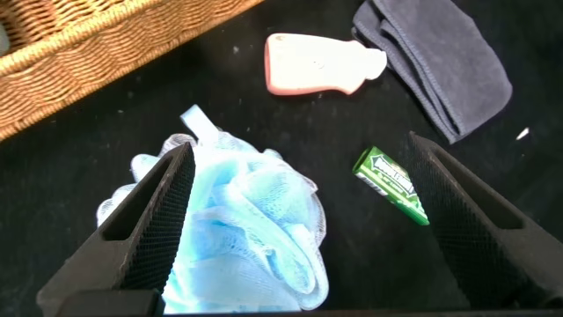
1. If a printer prints this photo starting from its top edge, which of the green gum pack or the pink bottle near (313, 64) gets printed first?
a: the green gum pack
b: the pink bottle
b: the pink bottle
2. If the green gum pack were pushed directly away from the centre of the photo, which way would it move in the image, right or left?
a: right
b: left
a: right
3. Facing the lens head-on, would the green gum pack be off to your right or left?
a: right
b: left
b: left
